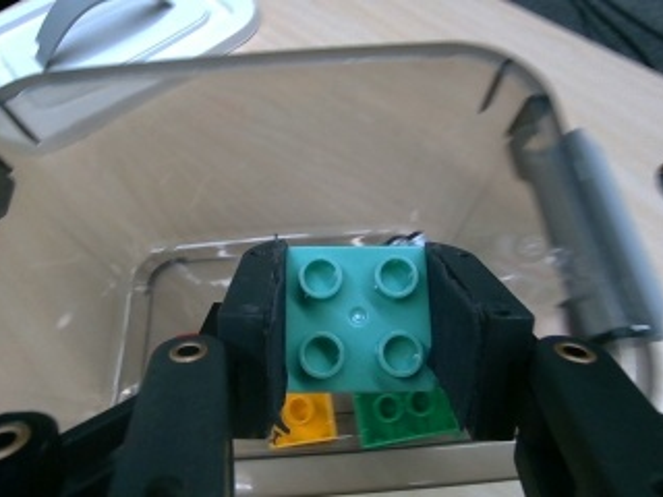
Operator: Compute the depth of the green brick at (x=407, y=415) in camera coordinates. (in inches) Roughly is fine. Just the number.
Robot: 8
Operator: Compute the depth of the spot at pixel (x=635, y=257) in camera coordinates. (in inches) Roughly is fine. Just the number.
Robot: 6
Operator: Compute the depth of the teal brick at (x=355, y=315) in camera coordinates. (in inches) Roughly is fine. Just the number.
Robot: 4
